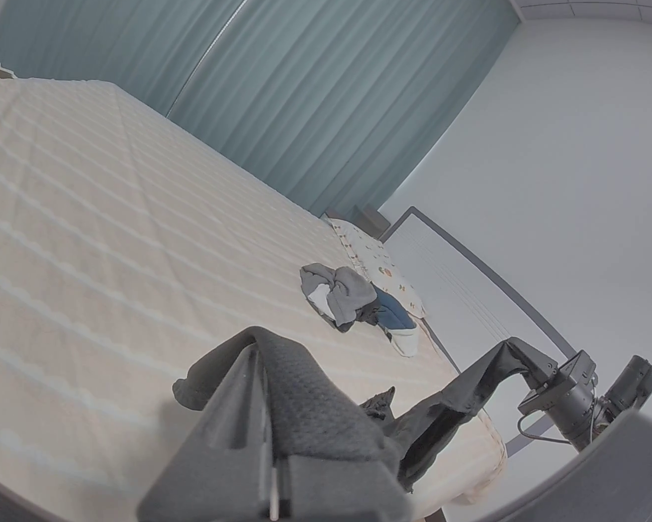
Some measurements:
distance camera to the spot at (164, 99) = 1.153 meters
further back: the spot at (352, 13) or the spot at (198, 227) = the spot at (352, 13)
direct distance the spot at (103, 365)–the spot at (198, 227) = 0.410 meters
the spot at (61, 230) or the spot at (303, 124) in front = the spot at (61, 230)
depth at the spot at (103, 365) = 0.219 meters
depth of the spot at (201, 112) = 1.282 meters
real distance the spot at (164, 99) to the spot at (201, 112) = 0.255 meters
